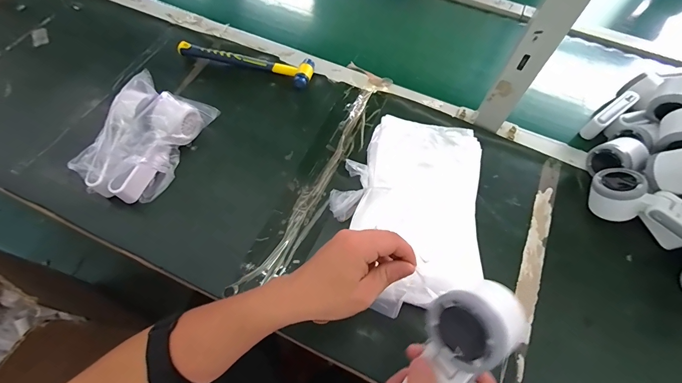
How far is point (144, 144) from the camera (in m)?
0.449
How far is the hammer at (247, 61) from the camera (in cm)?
59.1
